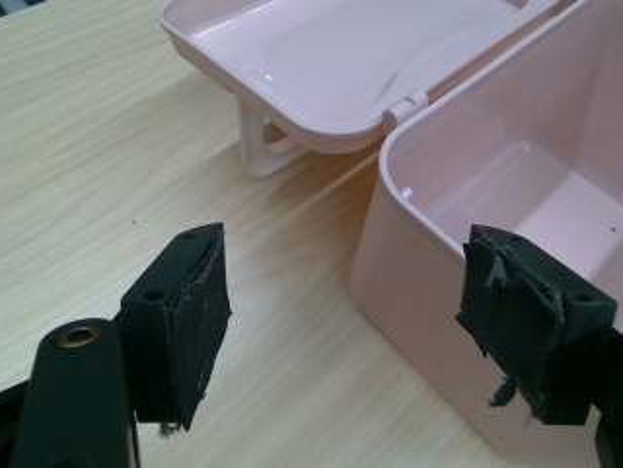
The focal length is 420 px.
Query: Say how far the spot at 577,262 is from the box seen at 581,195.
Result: 5.8 centimetres
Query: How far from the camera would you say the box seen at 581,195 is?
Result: 31.5 centimetres
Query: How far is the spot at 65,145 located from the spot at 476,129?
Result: 28.9 centimetres
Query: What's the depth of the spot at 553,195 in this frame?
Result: 31.4 centimetres
